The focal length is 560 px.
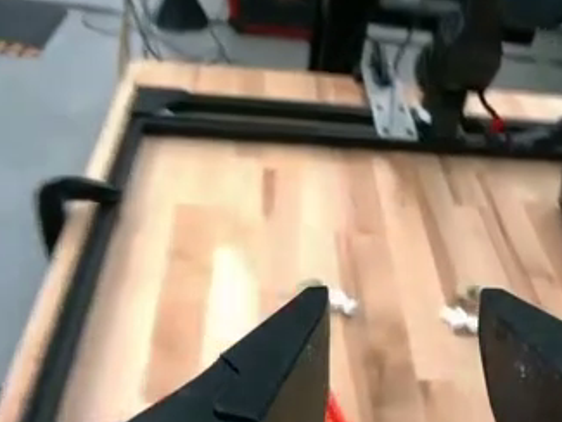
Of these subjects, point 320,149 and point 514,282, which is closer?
point 514,282

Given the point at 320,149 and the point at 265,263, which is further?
the point at 320,149

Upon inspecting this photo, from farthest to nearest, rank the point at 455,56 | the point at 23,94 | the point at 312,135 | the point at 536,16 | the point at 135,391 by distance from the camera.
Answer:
the point at 23,94
the point at 312,135
the point at 455,56
the point at 135,391
the point at 536,16

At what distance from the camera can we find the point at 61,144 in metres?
2.03

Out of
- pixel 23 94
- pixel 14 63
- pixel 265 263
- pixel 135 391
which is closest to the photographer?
pixel 135 391

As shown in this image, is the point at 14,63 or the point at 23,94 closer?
the point at 23,94

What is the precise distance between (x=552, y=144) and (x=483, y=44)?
0.19 m

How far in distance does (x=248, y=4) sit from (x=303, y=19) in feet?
0.87

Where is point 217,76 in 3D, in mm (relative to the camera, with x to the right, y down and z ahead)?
(-82, -180, 771)

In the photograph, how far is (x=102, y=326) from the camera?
478 millimetres

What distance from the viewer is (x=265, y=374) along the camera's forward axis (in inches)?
2.78

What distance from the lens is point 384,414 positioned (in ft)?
1.41

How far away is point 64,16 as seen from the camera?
273.5cm

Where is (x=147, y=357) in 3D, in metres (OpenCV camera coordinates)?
(-0.103, 0.115, 0.458)

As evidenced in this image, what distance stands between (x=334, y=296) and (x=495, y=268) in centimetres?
17.8

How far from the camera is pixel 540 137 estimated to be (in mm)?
683

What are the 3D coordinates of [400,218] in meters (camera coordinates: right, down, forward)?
(0.131, 0.009, 0.599)

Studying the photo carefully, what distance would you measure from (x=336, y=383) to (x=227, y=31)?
2478mm

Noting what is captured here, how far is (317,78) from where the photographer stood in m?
0.80

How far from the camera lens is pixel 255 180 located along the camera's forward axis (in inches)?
24.77

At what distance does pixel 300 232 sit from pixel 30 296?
1186 millimetres

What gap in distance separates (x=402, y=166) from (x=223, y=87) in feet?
0.85

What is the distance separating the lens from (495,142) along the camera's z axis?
0.69m
